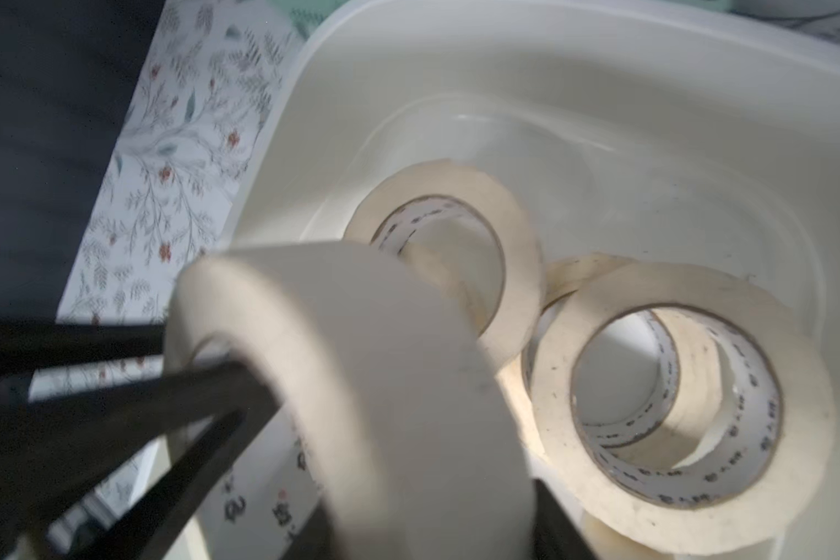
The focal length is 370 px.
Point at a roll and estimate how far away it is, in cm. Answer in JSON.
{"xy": [713, 506], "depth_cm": 15.3}
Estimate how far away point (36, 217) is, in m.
0.382
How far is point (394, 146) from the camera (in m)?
0.296
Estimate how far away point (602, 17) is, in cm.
17.5
